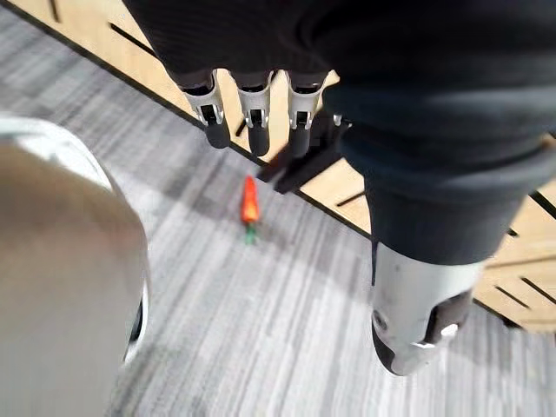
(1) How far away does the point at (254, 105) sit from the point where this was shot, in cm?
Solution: 16.3 centimeters
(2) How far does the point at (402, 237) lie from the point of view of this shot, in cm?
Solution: 7.6 centimeters
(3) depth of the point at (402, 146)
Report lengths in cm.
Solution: 6.2 centimeters
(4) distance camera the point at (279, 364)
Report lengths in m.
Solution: 0.700 meters
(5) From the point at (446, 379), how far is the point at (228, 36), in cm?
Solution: 125.8 centimeters
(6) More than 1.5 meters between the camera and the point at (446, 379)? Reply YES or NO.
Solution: NO
